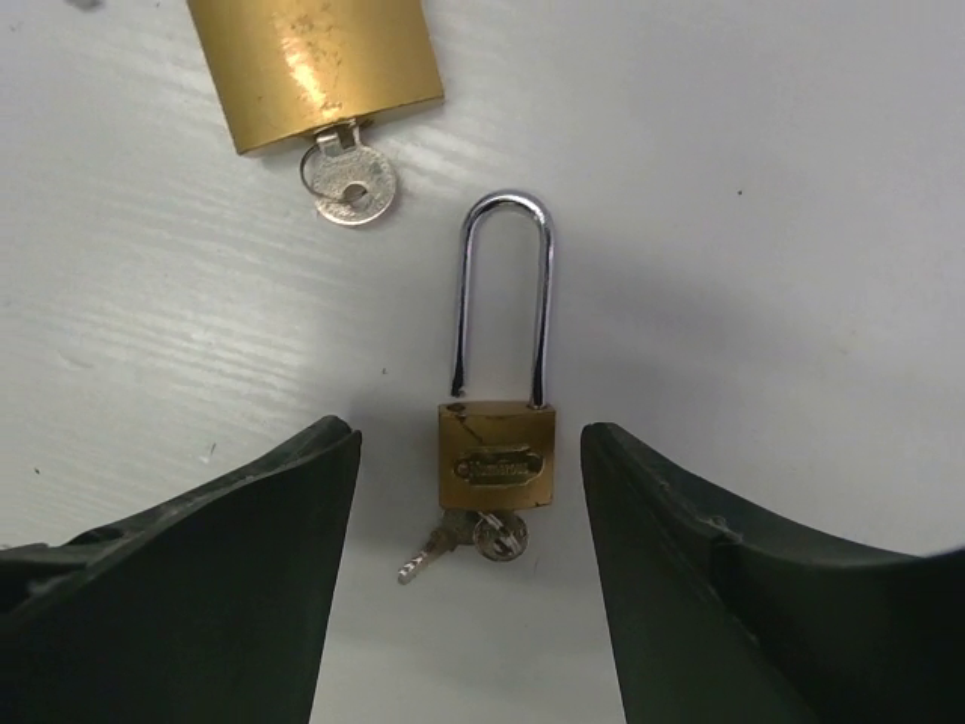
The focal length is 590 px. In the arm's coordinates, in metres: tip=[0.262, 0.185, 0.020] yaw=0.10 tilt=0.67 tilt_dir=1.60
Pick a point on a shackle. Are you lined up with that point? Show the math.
Shackle: at (504, 199)
Where the gripper would land if lowered vertically: (468, 431)
Error right in the picture ~ 0.010 m
Error up in the picture ~ 0.057 m
Picture right, in the arm's axes = (cos(yaw), sin(yaw)) = (cos(0.10), sin(0.10)) = (0.995, 0.100)
Picture up, in the arm's axes = (-sin(yaw), cos(yaw)) = (-0.100, 0.995)
Move = error right * picture right + error up * picture up = 0.010 * (0.995, 0.100) + 0.057 * (-0.100, 0.995) = (0.004, 0.058) m
Target = tip + move = (0.262, 0.185) + (0.004, 0.058) = (0.266, 0.243) m
Distance to move = sqrt(0.004**2 + 0.058**2) = 0.058 m
Lined up (within 0.02 m)? 0.058 >= 0.02, so no
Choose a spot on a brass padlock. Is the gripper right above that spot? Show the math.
Brass padlock: at (312, 68)
Where the gripper would land if lowered vertically: (468, 431)
Error right in the picture ~ -0.033 m
Error up in the picture ~ 0.083 m
Picture right, in the arm's axes = (cos(yaw), sin(yaw)) = (cos(0.10), sin(0.10)) = (0.995, 0.100)
Picture up, in the arm's axes = (-sin(yaw), cos(yaw)) = (-0.100, 0.995)
Move = error right * picture right + error up * picture up = -0.033 * (0.995, 0.100) + 0.083 * (-0.100, 0.995) = (-0.041, 0.079) m
Target = tip + move = (0.262, 0.185) + (-0.041, 0.079) = (0.221, 0.264) m
Distance to move = sqrt((-0.041)**2 + 0.079**2) = 0.089 m
Lined up (within 0.02 m)? 0.089 >= 0.02, so no
